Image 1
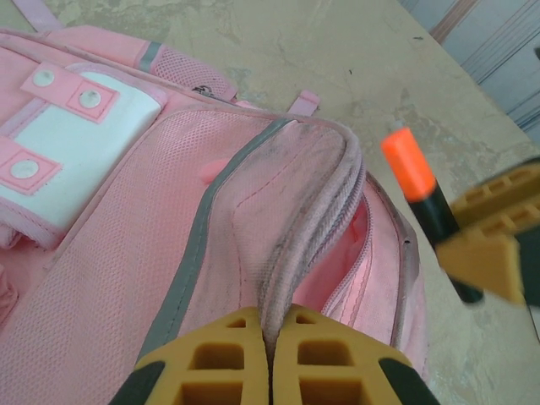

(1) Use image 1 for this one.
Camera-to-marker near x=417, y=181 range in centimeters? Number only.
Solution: 15.9
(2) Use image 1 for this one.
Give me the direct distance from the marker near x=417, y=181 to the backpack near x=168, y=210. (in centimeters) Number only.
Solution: 13.7
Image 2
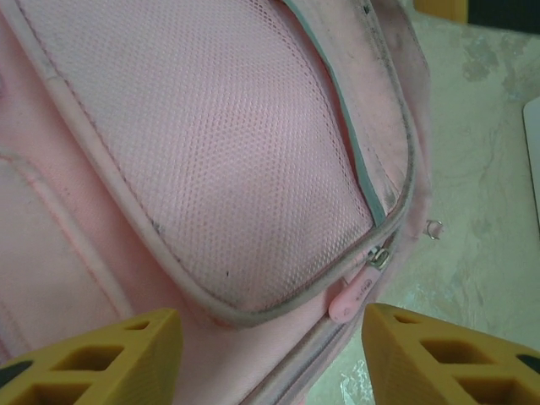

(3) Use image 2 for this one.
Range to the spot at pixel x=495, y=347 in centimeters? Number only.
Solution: 6.6
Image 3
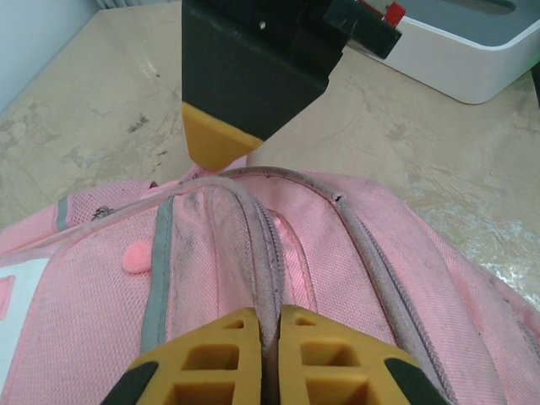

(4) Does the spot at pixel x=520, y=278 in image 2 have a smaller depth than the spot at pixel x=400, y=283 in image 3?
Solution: no
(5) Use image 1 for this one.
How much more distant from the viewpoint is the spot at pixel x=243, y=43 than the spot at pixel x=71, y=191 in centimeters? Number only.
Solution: 23.9
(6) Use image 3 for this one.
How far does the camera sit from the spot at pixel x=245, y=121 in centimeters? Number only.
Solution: 12.0
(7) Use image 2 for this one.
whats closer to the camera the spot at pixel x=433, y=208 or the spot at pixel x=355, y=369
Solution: spot at pixel x=355, y=369
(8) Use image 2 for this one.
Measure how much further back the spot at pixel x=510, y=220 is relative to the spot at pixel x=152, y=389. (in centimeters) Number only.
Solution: 23.0
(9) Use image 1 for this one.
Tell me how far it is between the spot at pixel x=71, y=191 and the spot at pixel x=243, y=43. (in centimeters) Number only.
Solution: 32.1
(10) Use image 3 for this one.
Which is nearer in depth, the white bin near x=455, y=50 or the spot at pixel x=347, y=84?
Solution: white bin near x=455, y=50
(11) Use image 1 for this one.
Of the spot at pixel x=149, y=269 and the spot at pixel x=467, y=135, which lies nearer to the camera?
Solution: spot at pixel x=149, y=269
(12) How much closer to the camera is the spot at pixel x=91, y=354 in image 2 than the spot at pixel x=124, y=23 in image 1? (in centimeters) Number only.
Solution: 31.0
